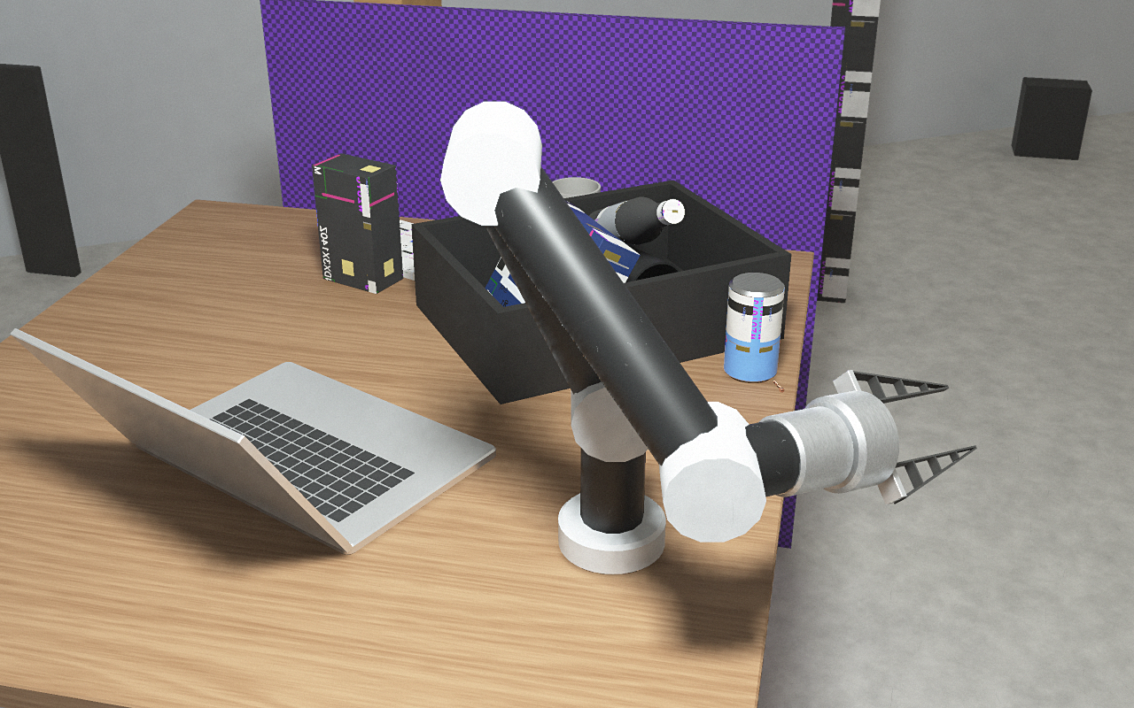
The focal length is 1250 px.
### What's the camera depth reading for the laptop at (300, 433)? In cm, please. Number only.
140

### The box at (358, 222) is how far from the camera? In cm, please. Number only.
171

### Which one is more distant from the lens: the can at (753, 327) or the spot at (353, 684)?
can at (753, 327)

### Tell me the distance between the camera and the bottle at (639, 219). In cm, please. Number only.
159

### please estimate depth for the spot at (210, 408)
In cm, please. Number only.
145

